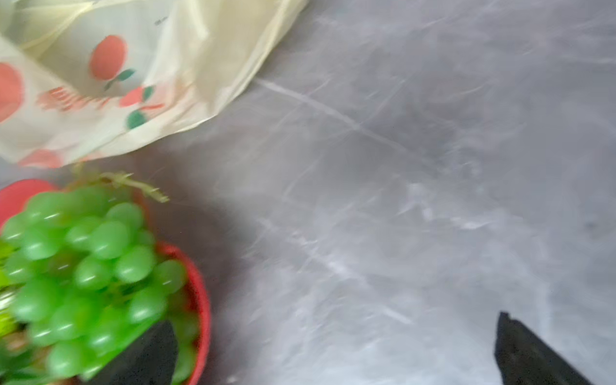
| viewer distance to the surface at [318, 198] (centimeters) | 24.7 |
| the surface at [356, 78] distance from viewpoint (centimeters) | 25.0 |
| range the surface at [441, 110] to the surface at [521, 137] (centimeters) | 5.5 |
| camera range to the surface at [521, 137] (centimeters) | 21.1 |
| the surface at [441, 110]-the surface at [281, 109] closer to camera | surface at [441, 110] |
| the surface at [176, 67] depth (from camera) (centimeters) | 17.6 |
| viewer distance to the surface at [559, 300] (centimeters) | 19.5 |
